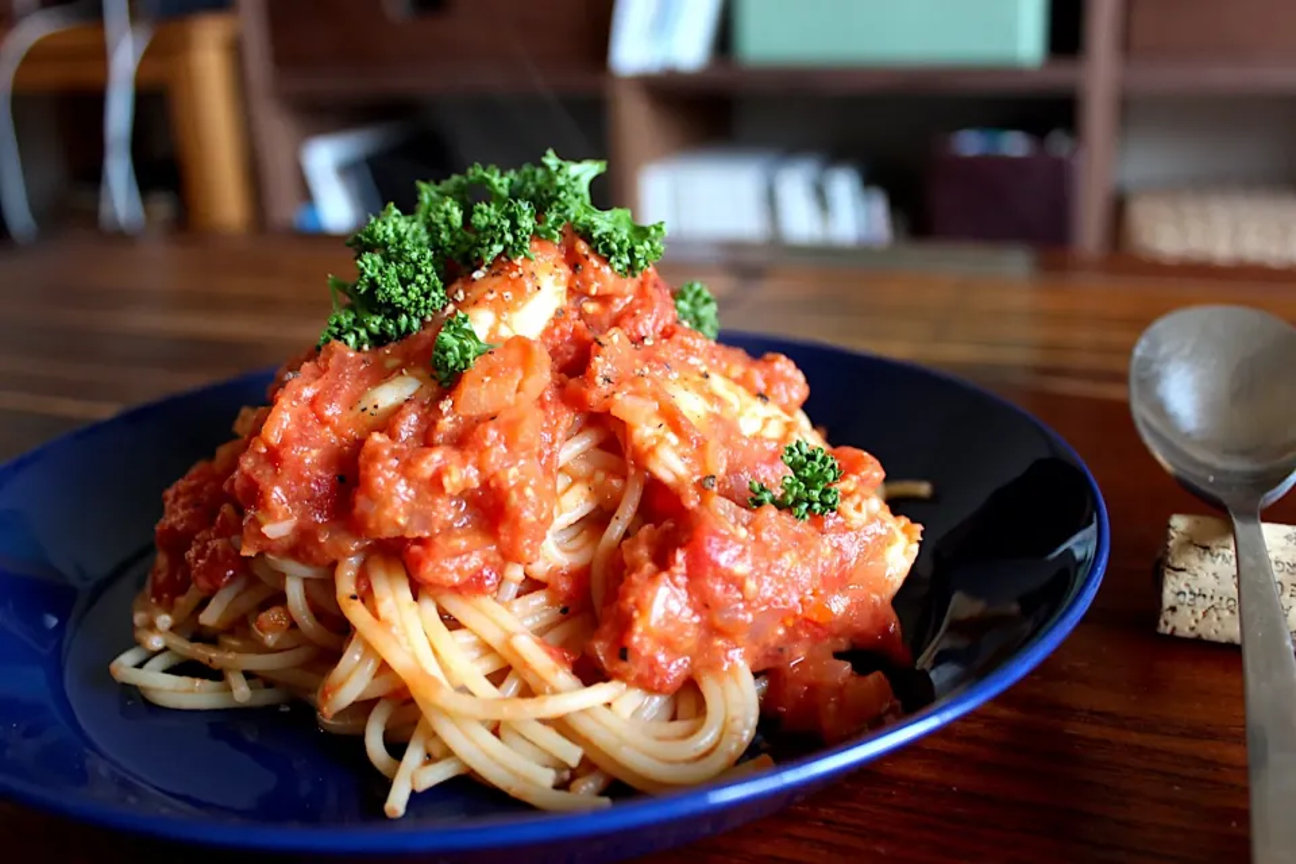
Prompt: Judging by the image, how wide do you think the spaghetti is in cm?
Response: About 15 centimeters

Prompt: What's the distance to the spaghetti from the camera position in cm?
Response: About 34 centimeters

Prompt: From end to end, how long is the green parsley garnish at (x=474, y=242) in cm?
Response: About 7 centimeters

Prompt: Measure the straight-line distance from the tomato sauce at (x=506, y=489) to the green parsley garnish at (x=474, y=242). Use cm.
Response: About 6 centimeters

